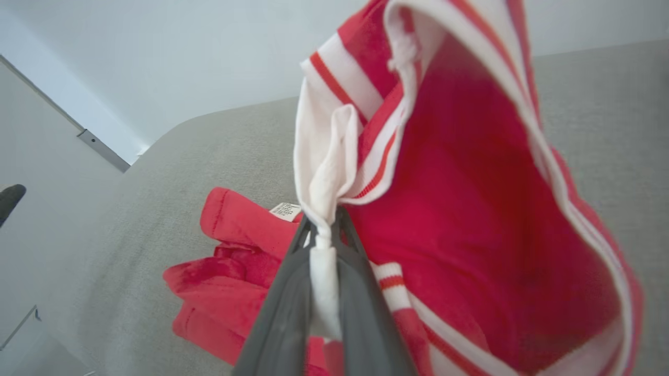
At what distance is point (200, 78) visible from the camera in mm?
721

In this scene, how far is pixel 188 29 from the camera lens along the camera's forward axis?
2.044ft

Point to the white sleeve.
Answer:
(324,172)

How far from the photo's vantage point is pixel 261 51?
0.611 meters

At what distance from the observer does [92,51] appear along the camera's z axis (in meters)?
0.764

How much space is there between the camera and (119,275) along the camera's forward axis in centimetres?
33.5

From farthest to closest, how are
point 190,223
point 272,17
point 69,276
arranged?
point 272,17 → point 69,276 → point 190,223

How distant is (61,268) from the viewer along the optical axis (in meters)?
0.413

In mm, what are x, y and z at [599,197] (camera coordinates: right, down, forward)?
(190, -7, 175)

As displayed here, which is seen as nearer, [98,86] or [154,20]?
[154,20]

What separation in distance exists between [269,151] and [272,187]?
3.49 inches

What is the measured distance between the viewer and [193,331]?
223mm

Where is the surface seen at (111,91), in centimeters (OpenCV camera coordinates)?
(-78.6, -41.1, 87.2)

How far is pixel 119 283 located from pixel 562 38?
0.782 metres

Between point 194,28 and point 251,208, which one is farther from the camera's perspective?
point 194,28

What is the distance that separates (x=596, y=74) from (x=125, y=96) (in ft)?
3.955

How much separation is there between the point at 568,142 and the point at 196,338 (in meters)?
0.366

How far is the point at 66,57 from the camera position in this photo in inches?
31.04
